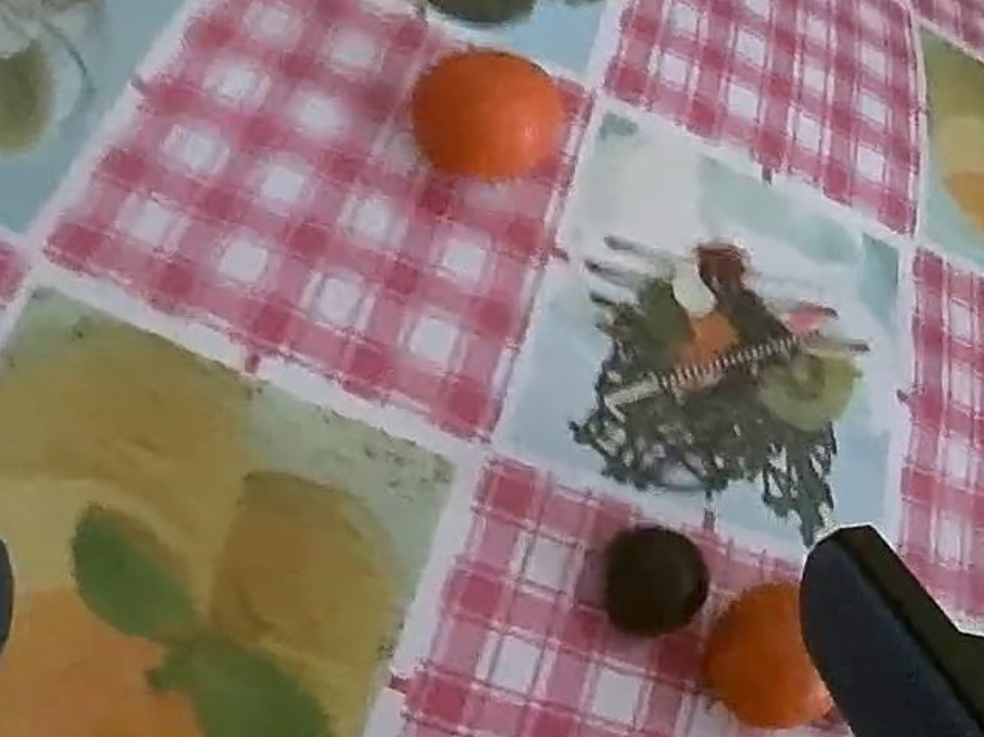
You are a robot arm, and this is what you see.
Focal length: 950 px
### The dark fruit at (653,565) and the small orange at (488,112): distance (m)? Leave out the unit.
0.117

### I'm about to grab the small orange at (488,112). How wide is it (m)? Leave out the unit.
0.040

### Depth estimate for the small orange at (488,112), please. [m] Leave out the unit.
0.238

